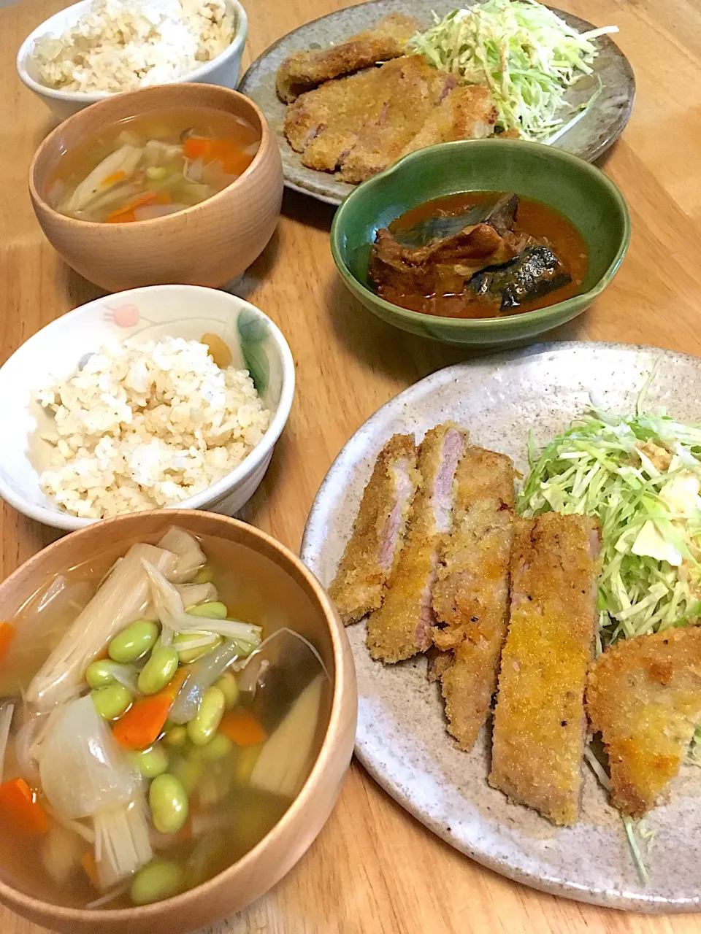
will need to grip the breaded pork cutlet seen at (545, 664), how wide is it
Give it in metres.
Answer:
0.030 m
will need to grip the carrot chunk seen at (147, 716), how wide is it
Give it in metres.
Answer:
0.013 m
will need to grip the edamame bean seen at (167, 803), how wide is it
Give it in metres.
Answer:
0.012 m
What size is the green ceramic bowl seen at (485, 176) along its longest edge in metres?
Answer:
0.146 m
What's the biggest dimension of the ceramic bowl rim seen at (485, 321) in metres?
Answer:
0.133 m
